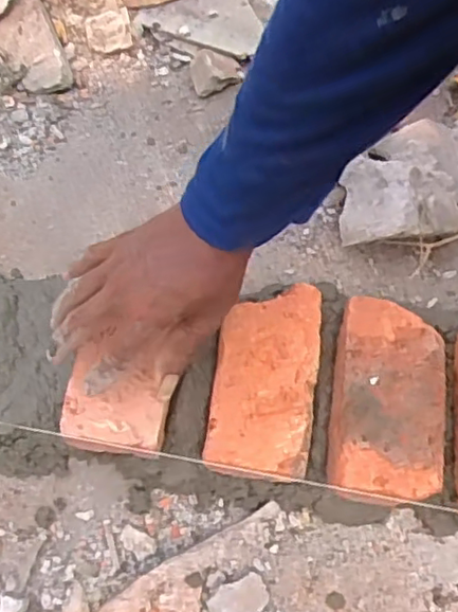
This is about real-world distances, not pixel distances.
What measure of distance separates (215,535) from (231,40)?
21.66 inches

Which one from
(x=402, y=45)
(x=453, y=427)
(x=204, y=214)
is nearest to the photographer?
(x=402, y=45)

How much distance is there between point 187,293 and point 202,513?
213 mm

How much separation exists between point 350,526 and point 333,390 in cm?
10.9

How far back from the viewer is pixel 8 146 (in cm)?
69.7

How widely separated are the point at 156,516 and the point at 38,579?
10.4 cm

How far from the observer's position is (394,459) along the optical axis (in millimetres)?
507

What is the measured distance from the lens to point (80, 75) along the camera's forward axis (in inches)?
29.67

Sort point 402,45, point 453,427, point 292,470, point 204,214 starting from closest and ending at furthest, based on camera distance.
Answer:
point 402,45 < point 204,214 < point 292,470 < point 453,427

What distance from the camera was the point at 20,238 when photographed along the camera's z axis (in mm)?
654

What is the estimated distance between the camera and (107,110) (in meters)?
0.74

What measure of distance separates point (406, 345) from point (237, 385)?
0.14 meters

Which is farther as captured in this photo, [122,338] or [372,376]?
[372,376]

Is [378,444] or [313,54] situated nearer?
[313,54]

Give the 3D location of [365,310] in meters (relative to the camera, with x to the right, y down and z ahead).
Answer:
(0.111, 0.004, 0.556)

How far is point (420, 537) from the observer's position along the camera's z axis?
0.55 meters

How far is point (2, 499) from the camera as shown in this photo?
54.3 cm

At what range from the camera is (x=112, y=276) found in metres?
0.46

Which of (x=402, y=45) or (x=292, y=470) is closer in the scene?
(x=402, y=45)

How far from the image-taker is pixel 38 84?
72.0 centimetres

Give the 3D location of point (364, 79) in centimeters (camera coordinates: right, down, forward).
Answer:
(6.7, -11.3, 33.6)

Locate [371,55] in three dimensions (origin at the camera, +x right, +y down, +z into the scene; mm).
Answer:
(69, -122, 324)

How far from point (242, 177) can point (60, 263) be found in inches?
12.27
